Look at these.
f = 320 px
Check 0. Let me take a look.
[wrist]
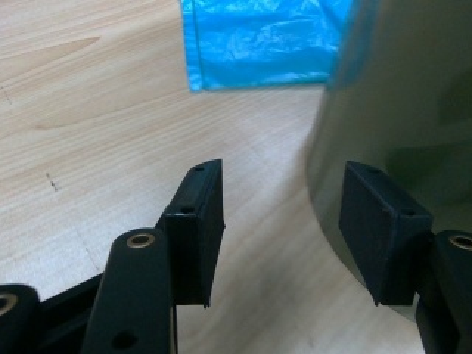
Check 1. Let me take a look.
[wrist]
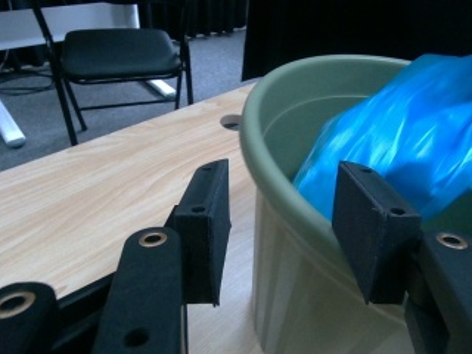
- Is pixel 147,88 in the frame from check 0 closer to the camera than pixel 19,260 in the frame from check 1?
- Yes
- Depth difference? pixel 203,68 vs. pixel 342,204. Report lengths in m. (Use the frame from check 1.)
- 2.004 metres
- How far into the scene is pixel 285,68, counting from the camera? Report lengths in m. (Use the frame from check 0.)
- 0.210 metres
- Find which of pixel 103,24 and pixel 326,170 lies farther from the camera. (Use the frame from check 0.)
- Pixel 103,24
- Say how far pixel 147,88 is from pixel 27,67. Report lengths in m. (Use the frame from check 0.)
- 0.072 metres
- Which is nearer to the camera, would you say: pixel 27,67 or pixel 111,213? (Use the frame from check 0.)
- Pixel 111,213
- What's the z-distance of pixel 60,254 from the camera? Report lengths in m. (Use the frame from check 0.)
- 0.149 metres
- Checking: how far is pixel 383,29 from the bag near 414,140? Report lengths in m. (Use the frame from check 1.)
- 1.379 metres
